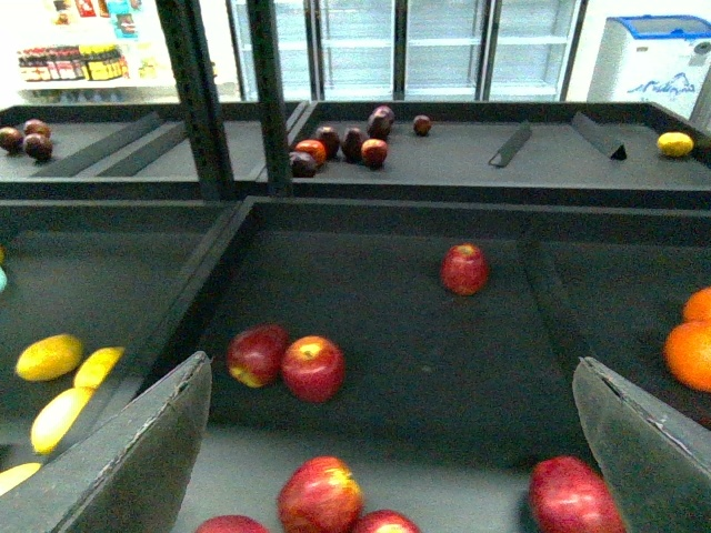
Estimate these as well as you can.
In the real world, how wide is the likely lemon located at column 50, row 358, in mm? 59 mm
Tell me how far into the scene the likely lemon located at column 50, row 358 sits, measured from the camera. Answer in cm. 62.6 cm
